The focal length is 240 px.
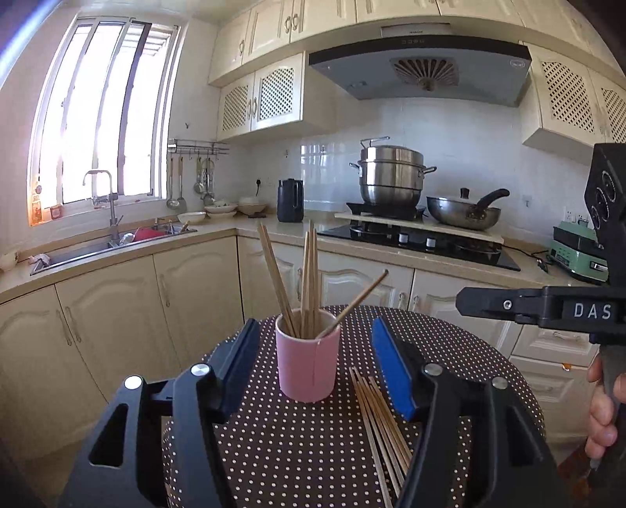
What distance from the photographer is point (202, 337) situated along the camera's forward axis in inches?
40.24

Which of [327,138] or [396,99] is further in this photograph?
[327,138]

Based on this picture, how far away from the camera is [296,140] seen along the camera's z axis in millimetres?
1474

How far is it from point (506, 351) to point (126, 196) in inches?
76.89

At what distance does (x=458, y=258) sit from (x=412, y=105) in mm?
900

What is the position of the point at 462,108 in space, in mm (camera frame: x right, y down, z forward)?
(755, -783, 870)

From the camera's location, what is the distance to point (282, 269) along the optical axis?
1.004 meters

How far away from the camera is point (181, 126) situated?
3.923ft

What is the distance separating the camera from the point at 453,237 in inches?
31.42

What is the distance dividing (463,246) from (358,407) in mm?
762

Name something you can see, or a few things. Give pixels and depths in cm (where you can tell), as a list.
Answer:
- wok [464,211]: 69.4 cm
- sink [98,246]
- steel pot [391,176]: 86.0 cm
- stove [423,240]: 80.6 cm
- pink cup [307,365]: 27.0 cm
- black kettle [290,200]: 121.7 cm

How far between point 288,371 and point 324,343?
2.59 inches

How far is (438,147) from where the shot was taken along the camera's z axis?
3.326ft

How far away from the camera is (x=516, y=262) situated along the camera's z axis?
2.122 feet

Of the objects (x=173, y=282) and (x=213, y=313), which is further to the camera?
(x=213, y=313)

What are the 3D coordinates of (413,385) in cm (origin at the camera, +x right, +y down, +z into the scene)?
(3.4, 4.3, 7.0)

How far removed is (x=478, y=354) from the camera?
363 mm

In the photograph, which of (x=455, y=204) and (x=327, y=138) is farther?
(x=327, y=138)
